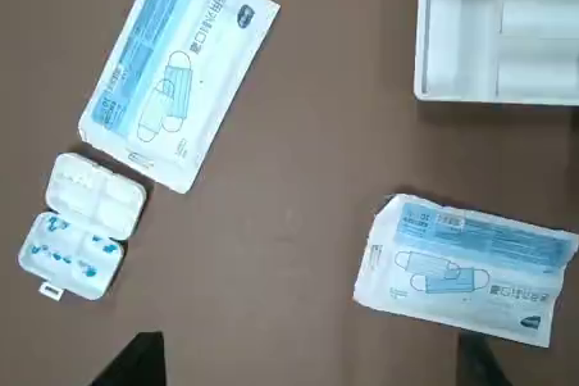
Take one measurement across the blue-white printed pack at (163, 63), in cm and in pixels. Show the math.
Physical span ~ 14.4 cm
Endpoints: (117, 41), (232, 98)
Apparent span = sqrt((232 - 117)**2 + (98 - 41)**2) = 128 px
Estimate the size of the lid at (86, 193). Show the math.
Physical span ~ 11.1 cm
Endpoints: (52, 177), (137, 218)
Apparent span = sqrt((137 - 52)**2 + (218 - 177)**2) = 94 px
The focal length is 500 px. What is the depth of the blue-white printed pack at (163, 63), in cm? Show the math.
Distance = focal length * physical span / apparent span = 500 * 14.4 / 128 = 56.2 cm
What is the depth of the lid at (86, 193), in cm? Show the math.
Distance = focal length * physical span / apparent span = 500 * 11.1 / 94 = 59.0 cm
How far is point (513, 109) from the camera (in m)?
0.573
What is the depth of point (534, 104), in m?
0.550
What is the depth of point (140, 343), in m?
0.130
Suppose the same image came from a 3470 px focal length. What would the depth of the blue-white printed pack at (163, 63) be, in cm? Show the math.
Distance = focal length * physical span / apparent span = 3470 * 14.4 / 128 = 390.4 cm
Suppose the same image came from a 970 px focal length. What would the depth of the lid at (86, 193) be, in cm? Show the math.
Distance = focal length * physical span / apparent span = 970 * 11.1 / 94 = 114.5 cm
